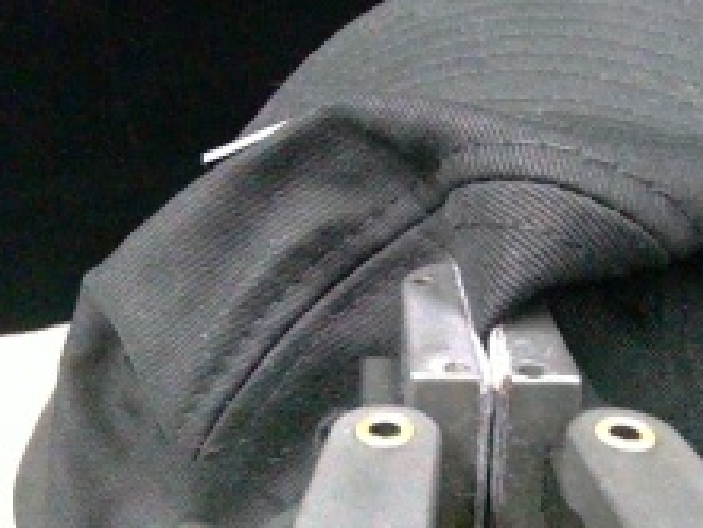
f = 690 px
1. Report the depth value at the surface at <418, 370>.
8.0 cm
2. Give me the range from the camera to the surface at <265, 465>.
11.6 cm
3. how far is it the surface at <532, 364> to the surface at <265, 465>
5.6 cm
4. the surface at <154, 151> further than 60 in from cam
no
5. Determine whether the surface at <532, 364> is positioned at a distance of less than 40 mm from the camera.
no
